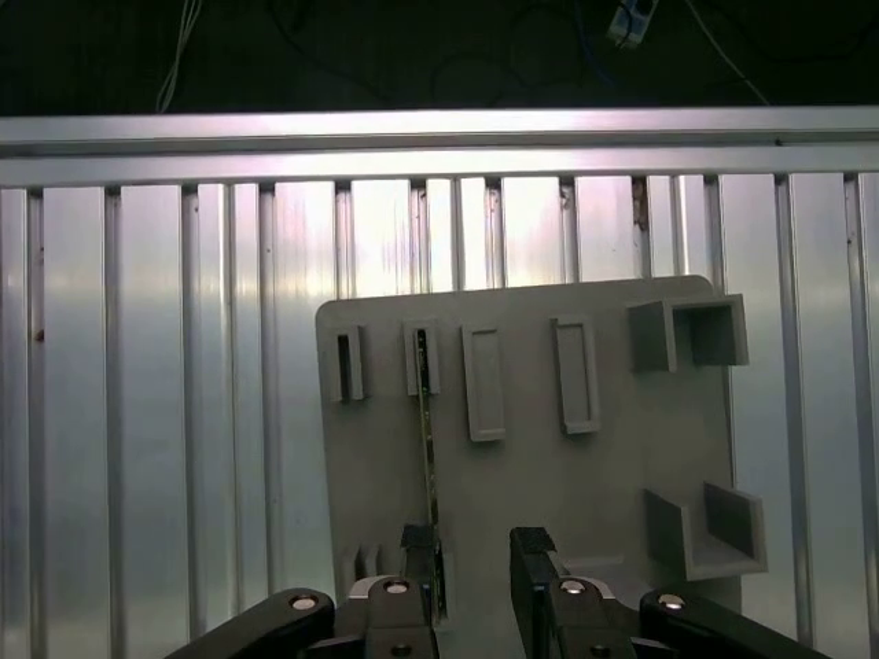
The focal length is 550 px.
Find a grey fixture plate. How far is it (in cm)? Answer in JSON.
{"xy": [551, 445], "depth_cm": 27.6}
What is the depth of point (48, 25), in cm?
108.9
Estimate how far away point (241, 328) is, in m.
0.282
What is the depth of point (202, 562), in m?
0.277
